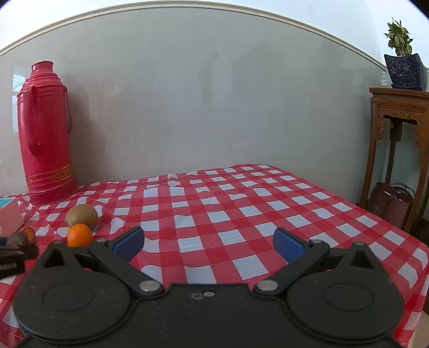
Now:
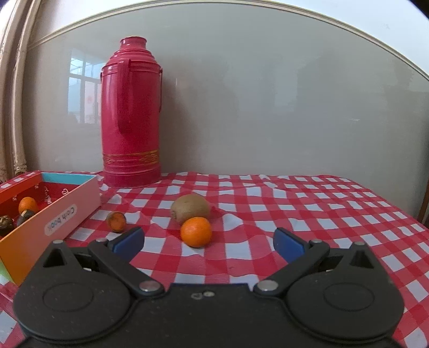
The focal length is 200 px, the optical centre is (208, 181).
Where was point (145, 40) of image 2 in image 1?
[51, 63]
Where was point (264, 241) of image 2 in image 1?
hidden
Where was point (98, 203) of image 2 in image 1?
[21, 221]
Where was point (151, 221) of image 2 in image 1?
[55, 232]
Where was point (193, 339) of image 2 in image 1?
on the gripper
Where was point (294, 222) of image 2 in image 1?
[179, 219]
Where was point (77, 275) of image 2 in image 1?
on the gripper
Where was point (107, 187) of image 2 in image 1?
[31, 206]
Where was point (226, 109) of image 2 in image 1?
[130, 115]
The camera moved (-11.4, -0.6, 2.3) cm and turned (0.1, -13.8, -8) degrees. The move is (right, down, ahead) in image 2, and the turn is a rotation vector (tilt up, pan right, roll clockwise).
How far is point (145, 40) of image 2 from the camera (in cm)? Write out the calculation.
Match in image 1: (51, 63)
Lens distortion: too large to triangulate
Estimated depth: about 37.8 cm
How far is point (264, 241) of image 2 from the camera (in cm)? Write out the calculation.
Match in image 1: hidden, so can't triangulate
Estimated depth: about 22.9 cm
